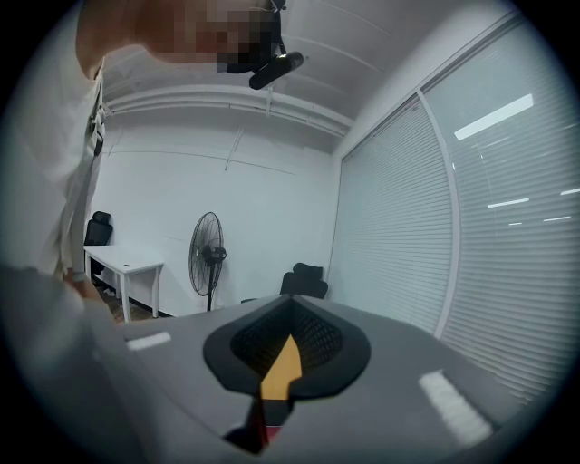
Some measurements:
[request] Please report the distance between the lens and point x=227, y=120. (Unit: meters) No need to be exact.
[reply] 1.5 metres
[request] What's the camera depth reading for point x=345, y=253? (Unit: meters) No need to be exact.
[reply] 1.2 metres
[request] Point x=190, y=233 is how far from the camera? (Unit: meters) No need to be exact.
[reply] 1.4 metres
